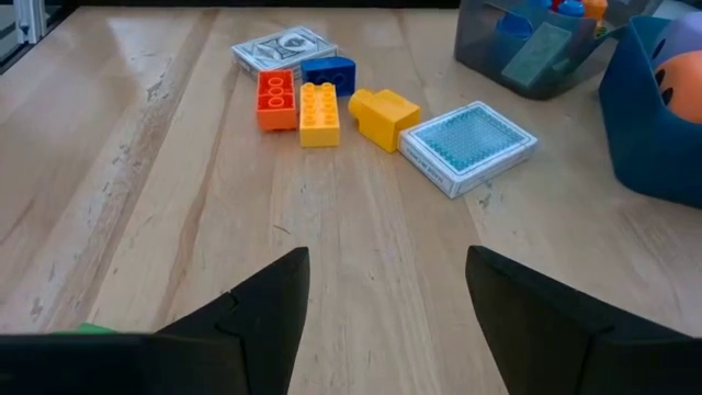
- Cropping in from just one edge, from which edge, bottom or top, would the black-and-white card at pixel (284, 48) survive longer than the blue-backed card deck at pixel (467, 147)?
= bottom
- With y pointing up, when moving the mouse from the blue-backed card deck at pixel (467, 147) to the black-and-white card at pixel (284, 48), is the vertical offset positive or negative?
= positive
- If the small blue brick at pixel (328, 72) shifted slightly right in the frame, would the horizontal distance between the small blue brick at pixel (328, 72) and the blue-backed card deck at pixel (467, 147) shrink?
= yes
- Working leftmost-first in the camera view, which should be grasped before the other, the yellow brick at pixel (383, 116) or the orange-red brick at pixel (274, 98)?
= the orange-red brick
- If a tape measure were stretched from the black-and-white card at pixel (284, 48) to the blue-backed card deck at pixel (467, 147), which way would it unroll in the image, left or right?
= right
